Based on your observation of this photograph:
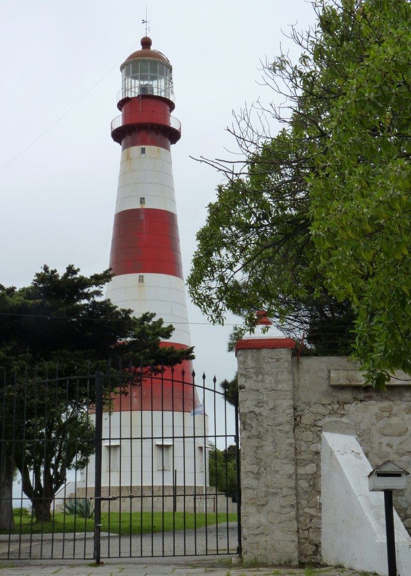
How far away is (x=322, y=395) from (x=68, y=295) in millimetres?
9230

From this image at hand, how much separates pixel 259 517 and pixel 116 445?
14.3m

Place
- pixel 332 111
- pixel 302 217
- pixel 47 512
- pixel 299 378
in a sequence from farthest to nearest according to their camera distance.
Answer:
pixel 47 512 → pixel 302 217 → pixel 299 378 → pixel 332 111

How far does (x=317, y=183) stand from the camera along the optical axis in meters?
5.91

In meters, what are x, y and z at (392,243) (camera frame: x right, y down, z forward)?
(1.32, -0.31, 4.76)

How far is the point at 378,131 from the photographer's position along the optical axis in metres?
6.62

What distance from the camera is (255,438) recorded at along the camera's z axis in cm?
729

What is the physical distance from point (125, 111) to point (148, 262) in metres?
6.50

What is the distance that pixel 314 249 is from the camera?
30.6 ft

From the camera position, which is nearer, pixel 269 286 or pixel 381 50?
pixel 381 50

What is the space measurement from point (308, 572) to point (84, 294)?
1041 cm

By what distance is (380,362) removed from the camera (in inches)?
200

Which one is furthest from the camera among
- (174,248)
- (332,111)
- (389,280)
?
(174,248)

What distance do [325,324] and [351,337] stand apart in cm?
140

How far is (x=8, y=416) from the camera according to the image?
499 inches

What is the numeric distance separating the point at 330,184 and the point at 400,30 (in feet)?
4.36

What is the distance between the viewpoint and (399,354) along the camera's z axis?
16.6ft

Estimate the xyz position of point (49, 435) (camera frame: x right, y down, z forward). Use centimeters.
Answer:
(-369, 349, 1589)

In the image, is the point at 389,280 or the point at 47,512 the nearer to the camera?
the point at 389,280

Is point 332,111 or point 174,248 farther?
point 174,248

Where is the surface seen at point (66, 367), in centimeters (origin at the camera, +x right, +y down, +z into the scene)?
(-293, 168, 1420)

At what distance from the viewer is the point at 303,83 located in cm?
875

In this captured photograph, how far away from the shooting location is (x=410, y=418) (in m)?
7.31
